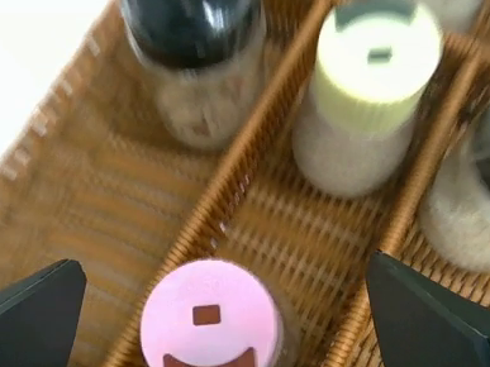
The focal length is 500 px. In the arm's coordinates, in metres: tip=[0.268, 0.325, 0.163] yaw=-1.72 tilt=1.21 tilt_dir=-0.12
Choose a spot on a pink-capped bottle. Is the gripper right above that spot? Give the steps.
Pink-capped bottle: at (219, 339)
Where the gripper would land: (230, 281)
Gap right in the image ≈ -0.004 m
Gap up in the image ≈ -0.019 m
Image right, in the arm's axes = (cos(yaw), sin(yaw)) = (cos(-1.72), sin(-1.72)) = (-0.149, -0.989)
Image up, in the arm's axes = (-sin(yaw), cos(yaw)) = (0.989, -0.149)
Move = gap right * image right + gap up * image up = -0.004 * (-0.149, -0.989) + (-0.019) * (0.989, -0.149) = (-0.018, 0.007) m
Goal = tip + move = (0.268, 0.325) + (-0.018, 0.007) = (0.250, 0.332) m
Distance to move = sqrt((-0.018)^2 + 0.007^2) = 0.019 m
Lined up (within 0.02 m)? 0.019 < 0.02, so yes
